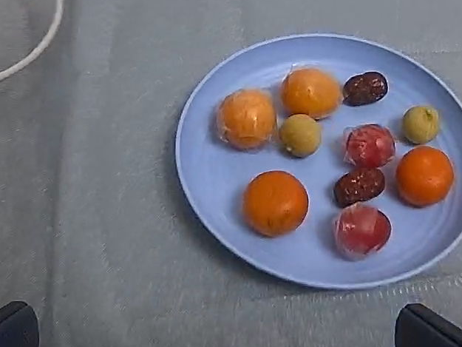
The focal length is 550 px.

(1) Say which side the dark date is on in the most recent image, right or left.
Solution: right
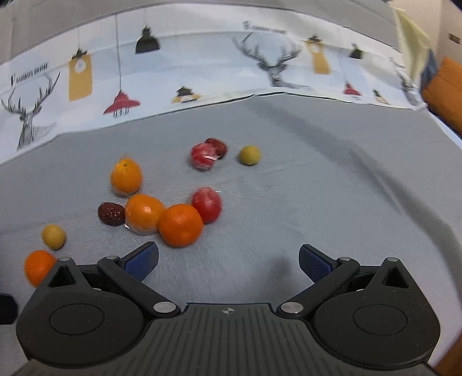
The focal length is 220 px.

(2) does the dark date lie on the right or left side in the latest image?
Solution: left
